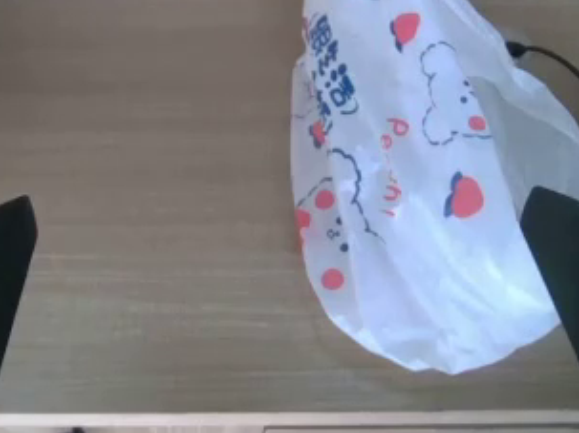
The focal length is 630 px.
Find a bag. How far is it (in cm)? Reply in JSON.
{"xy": [432, 132], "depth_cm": 40.9}
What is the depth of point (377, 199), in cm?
43.7
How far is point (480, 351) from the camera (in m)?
0.42
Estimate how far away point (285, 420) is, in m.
0.44
